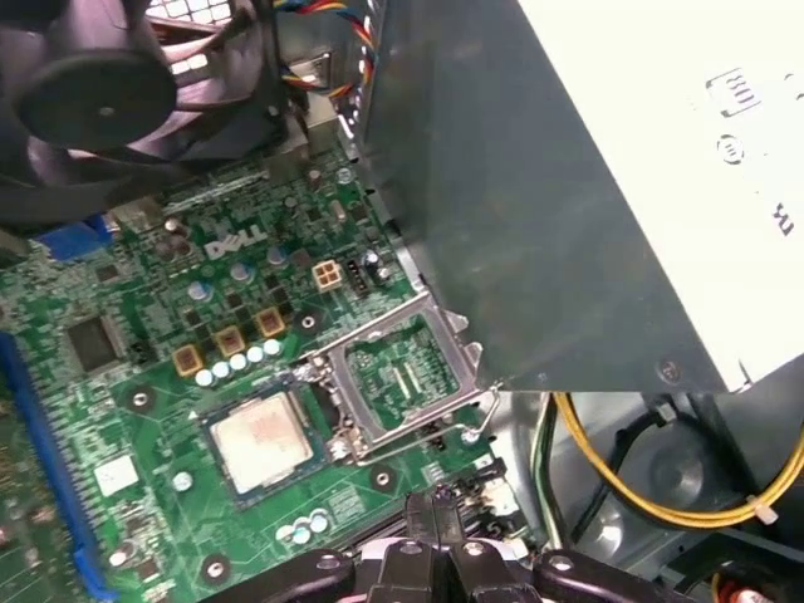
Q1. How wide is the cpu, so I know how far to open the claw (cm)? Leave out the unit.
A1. 3.3

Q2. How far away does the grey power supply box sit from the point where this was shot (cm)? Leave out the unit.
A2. 9.8

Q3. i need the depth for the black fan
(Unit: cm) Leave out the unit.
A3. 12.0

